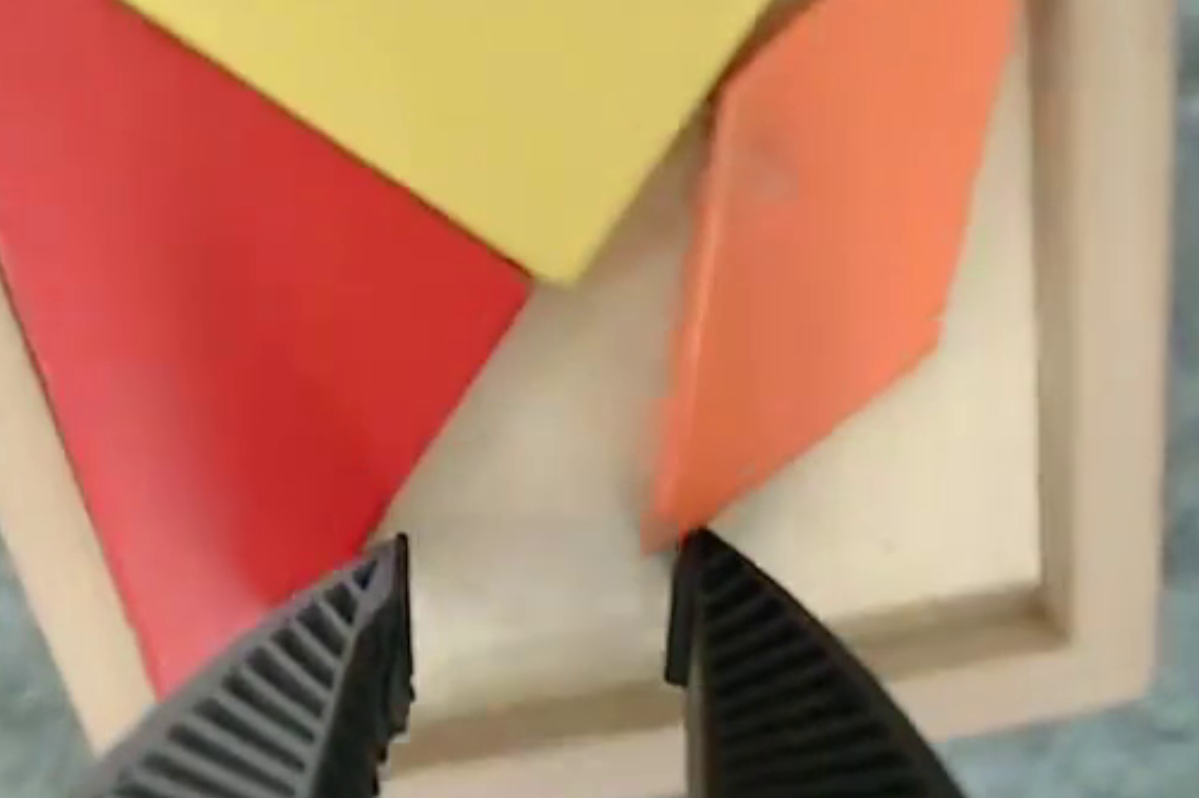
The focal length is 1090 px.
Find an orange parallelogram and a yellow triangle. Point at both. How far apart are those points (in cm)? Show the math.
Orange parallelogram: at (838, 221), depth ≈ 10.4 cm
Yellow triangle: at (432, 29), depth ≈ 9.2 cm
Gap in the image plane ≈ 4.0 cm
Depth gap = 10.4 − 9.2 = 1.2 cm
Total distance = √(gap in the image plane² + depth gap²) = √(4.0² + 1.2²) = 4.2 cm
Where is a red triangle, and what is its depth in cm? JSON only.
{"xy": [193, 319], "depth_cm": 10.2}
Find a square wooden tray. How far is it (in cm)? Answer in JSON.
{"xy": [1101, 341], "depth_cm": 10.9}
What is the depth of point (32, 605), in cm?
11.5
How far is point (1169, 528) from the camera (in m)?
0.125
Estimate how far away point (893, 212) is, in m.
0.104
